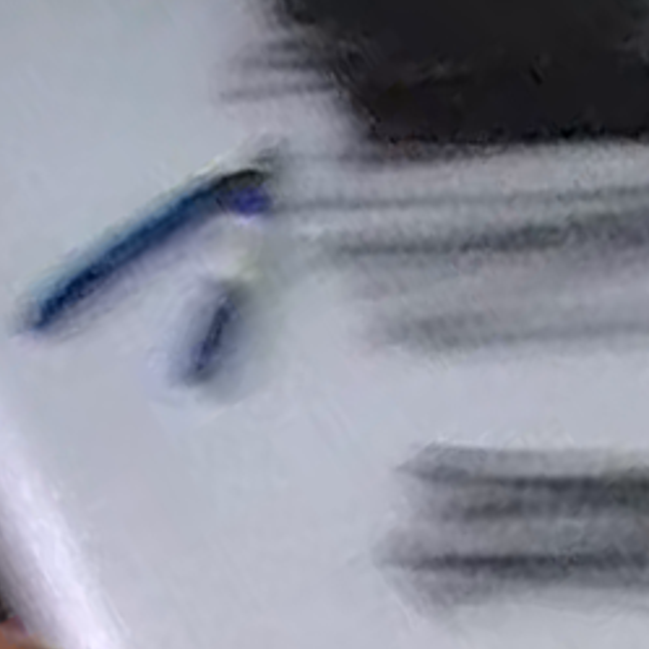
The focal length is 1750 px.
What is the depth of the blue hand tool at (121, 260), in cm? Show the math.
Opposite edges: (26, 331), (282, 160)
Real size across the view ≈ 10.5 cm
Size in pixels = sqrt((282 - 26)^2 + (331 - 160)^2) = 308 px
Distance from the camera = focal length * real size / size in pixels = 1750 * 10.5 / 308 = 59.7 cm
